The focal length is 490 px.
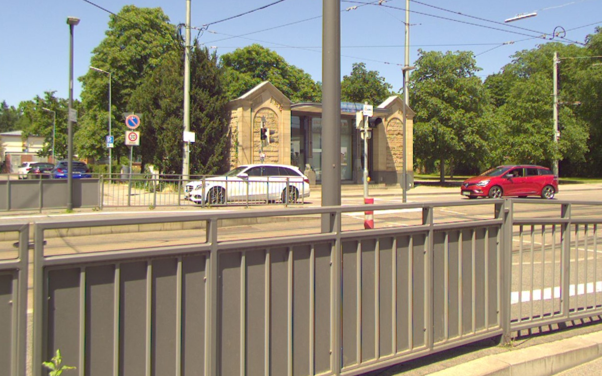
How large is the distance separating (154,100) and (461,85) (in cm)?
2039

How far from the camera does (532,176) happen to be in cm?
2171

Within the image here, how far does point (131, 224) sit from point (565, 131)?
39.7 meters

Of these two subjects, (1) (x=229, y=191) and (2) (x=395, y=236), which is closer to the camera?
(2) (x=395, y=236)

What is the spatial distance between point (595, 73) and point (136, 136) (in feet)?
132

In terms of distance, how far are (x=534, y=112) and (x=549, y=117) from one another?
2.15 m

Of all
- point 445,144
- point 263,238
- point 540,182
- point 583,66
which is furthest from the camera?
point 583,66

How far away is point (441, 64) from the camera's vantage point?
34021mm

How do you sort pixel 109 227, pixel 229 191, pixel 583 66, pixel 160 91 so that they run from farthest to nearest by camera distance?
pixel 583 66 → pixel 160 91 → pixel 229 191 → pixel 109 227

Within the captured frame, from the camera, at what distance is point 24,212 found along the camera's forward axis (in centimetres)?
1062

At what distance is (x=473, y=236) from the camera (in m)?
9.68

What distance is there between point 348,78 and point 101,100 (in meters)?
20.3

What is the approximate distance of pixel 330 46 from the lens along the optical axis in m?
2.65

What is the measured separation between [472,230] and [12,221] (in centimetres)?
922

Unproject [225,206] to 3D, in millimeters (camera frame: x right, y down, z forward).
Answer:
(-2140, 497, 13489)

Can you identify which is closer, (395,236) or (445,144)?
(395,236)

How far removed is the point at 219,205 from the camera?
13924 mm

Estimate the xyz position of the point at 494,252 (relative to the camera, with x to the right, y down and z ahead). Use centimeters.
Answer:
(314, 100, 823)

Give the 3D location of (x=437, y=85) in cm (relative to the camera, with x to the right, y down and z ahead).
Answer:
(984, -714, 3539)

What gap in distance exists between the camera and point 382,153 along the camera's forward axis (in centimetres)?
2924

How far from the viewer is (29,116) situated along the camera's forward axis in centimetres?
5801

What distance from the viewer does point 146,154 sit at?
24.4m

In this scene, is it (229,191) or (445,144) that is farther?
(445,144)
